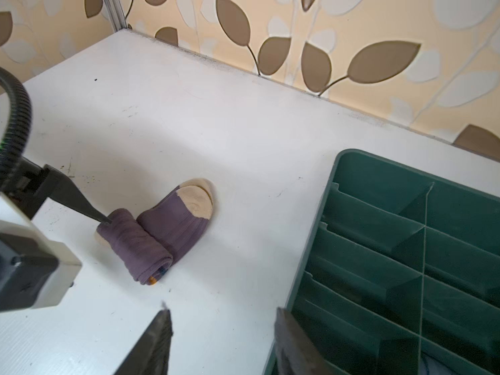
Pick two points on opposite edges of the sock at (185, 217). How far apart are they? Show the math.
Real size: about 8.4 cm
Edge pixels: (166, 195), (201, 236)
Size in pixels = sqrt((201 - 166)^2 + (236 - 195)^2) = 54 px
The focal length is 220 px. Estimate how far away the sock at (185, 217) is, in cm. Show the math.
Distance = focal length * real size / size in pixels = 220 * 8.4 / 54 = 34.2 cm
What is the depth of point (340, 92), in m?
0.505
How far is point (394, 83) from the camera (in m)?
0.440
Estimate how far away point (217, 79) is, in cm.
54.9
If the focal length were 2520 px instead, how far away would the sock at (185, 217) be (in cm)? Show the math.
Distance = focal length * real size / size in pixels = 2520 * 8.4 / 54 = 392.0 cm
